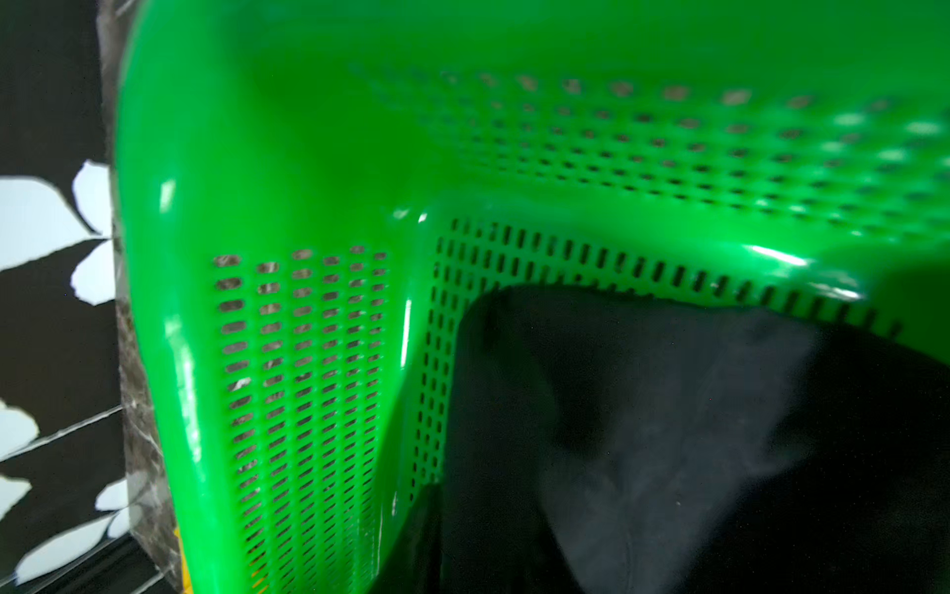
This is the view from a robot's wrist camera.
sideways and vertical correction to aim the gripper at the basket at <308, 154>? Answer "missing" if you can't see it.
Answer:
Left by 2.0 inches and up by 3.2 inches.
